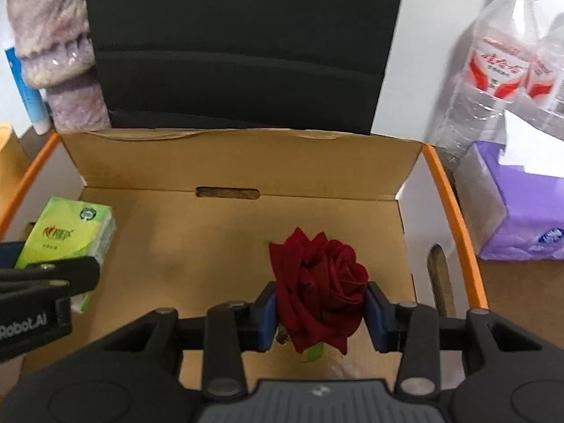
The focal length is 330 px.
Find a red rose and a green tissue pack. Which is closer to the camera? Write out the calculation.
Red rose: pixel (320, 276), depth ≈ 12.7 cm
Green tissue pack: pixel (72, 229), depth ≈ 14.9 cm
Comparison: 12.7 < 14.9
Answer: red rose
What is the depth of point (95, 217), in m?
0.161
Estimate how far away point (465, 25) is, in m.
0.268
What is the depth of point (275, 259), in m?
0.135
